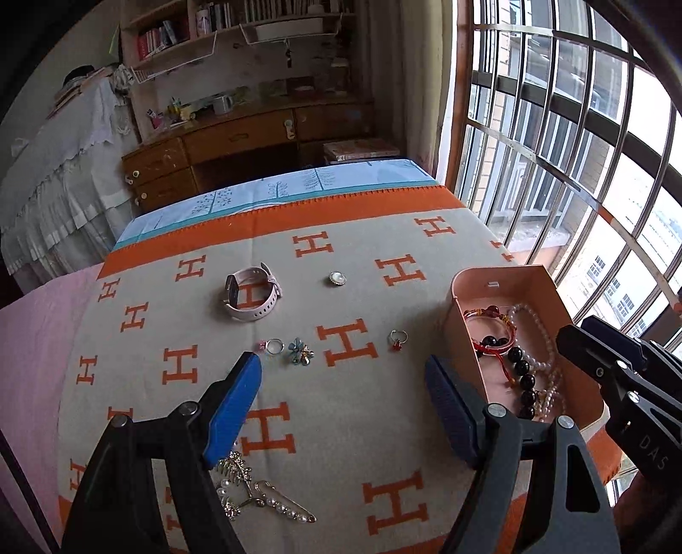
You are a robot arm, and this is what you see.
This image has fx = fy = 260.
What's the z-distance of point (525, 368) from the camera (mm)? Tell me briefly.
The estimated depth of point (525, 368) from the camera is 188 millimetres.
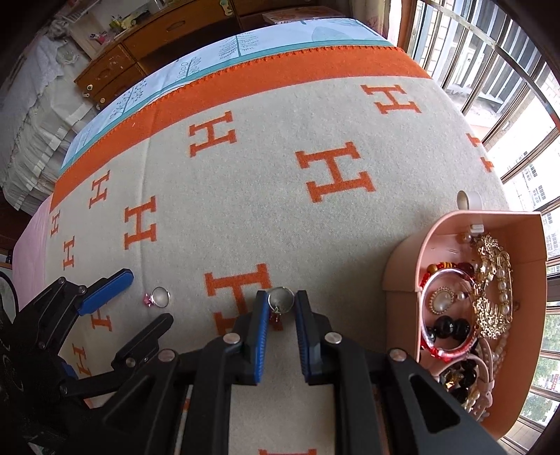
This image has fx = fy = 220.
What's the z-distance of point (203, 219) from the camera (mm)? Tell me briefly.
The estimated depth of point (203, 219) from the camera is 153 millimetres.
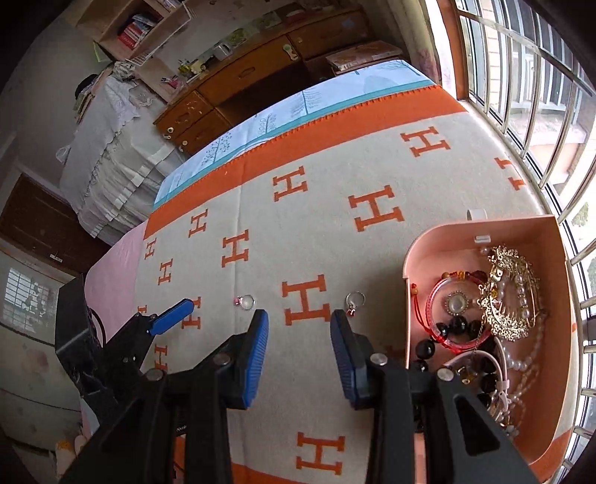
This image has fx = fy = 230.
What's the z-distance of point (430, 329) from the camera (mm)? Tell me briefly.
The estimated depth of point (430, 329) from the camera is 133 millimetres.
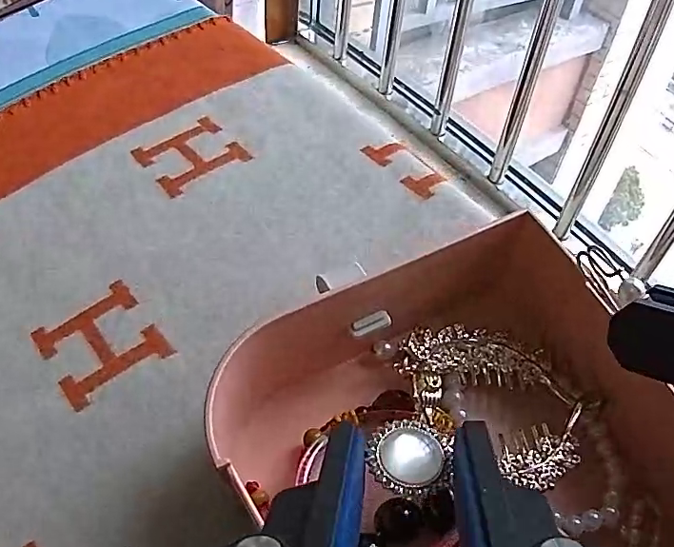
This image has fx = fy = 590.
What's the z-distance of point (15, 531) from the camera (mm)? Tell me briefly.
The estimated depth of point (15, 531) from the camera is 170 millimetres.
